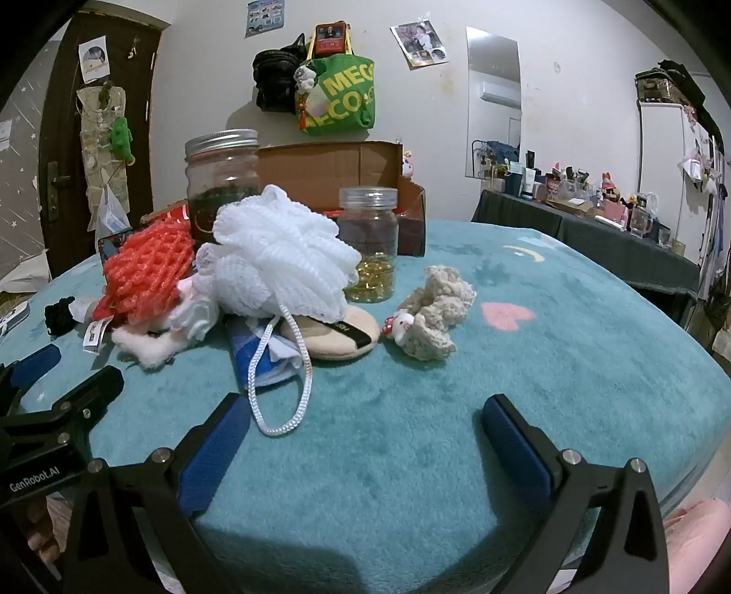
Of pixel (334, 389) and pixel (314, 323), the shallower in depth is pixel (334, 389).
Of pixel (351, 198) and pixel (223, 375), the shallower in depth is pixel (223, 375).
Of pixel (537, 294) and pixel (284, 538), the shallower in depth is pixel (284, 538).
